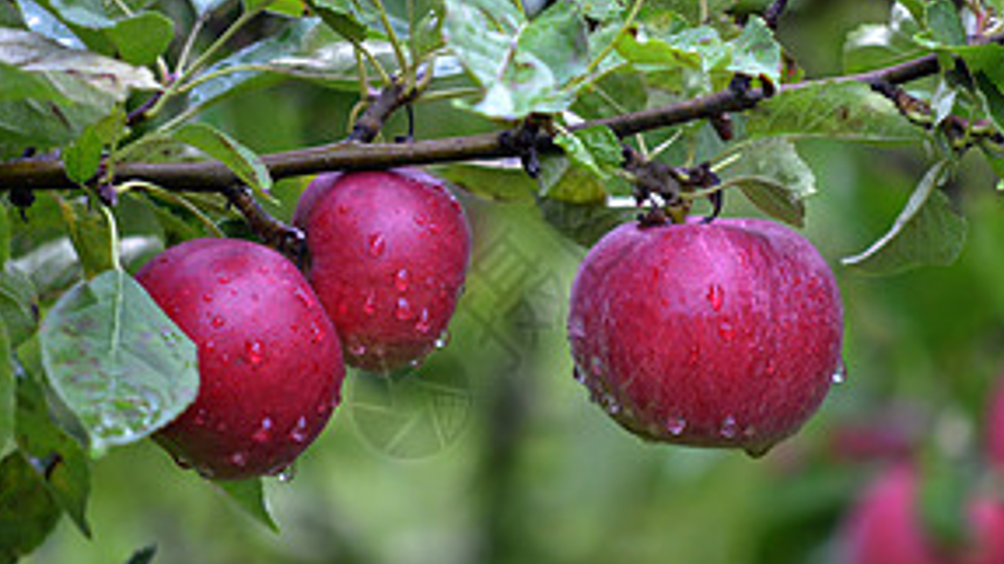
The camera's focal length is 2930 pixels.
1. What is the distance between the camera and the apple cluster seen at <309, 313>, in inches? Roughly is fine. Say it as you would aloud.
thirty-two inches
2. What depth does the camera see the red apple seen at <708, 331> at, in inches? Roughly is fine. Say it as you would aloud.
thirty-three inches
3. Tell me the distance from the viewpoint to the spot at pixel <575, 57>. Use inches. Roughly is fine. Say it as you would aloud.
thirty inches
